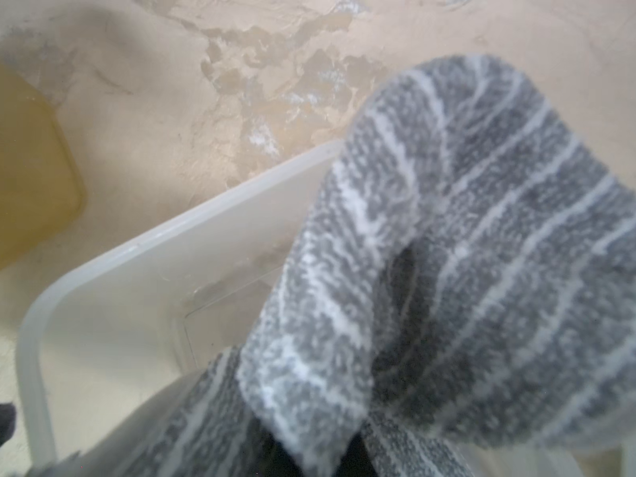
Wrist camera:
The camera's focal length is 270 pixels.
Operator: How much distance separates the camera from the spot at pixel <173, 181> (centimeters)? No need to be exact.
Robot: Approximately 17 cm.
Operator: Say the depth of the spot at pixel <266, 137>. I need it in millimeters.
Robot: Approximately 168 mm.
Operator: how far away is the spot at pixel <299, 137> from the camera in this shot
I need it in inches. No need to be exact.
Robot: Approximately 7 in.
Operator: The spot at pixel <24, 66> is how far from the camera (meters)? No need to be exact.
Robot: Approximately 0.19 m.
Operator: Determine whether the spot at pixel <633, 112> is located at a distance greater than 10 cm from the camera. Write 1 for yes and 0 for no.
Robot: 1
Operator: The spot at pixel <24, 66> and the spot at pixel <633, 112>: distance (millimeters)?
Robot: Approximately 397 mm.
